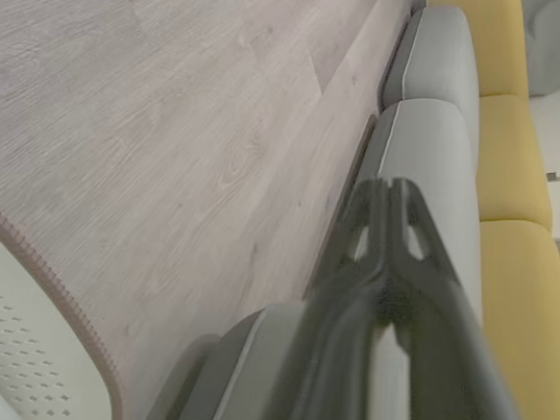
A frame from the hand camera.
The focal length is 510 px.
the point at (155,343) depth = 0.791 metres.
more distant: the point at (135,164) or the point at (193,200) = The point at (193,200).
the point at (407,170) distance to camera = 1.454 metres.
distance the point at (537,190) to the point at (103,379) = 2.025 metres.
